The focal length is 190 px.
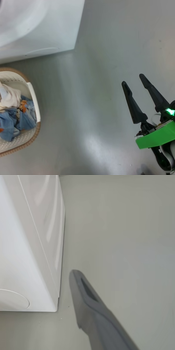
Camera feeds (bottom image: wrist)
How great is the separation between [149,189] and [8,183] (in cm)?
66.2

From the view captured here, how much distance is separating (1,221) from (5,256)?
0.072 m

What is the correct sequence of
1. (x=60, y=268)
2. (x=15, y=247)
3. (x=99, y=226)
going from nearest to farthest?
1. (x=15, y=247)
2. (x=60, y=268)
3. (x=99, y=226)

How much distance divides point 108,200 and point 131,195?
79 millimetres

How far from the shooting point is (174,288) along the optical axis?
0.484 m

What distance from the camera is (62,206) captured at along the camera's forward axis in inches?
26.16

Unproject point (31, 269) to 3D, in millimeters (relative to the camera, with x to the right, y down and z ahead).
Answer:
(-88, 13, 300)

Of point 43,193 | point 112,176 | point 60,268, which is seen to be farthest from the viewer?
point 112,176

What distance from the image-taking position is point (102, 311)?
0.082m

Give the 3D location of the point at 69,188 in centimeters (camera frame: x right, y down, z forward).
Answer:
(-7.4, -33.0, 83.5)

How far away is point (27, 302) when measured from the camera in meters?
0.394

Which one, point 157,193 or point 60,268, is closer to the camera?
point 60,268

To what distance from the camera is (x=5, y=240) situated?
24.6 cm

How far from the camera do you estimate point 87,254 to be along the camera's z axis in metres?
0.572

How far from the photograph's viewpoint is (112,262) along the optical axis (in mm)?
544

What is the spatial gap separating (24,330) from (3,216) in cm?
31.0

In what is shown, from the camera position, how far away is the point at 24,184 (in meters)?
0.250

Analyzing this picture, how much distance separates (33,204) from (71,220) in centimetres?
40.1

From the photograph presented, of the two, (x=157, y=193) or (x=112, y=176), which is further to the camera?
(x=112, y=176)

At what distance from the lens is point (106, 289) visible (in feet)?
1.617

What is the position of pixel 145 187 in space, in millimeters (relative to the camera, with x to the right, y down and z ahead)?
(211, -279, 768)

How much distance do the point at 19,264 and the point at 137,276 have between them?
1.023ft

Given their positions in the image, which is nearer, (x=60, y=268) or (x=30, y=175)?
(x=30, y=175)
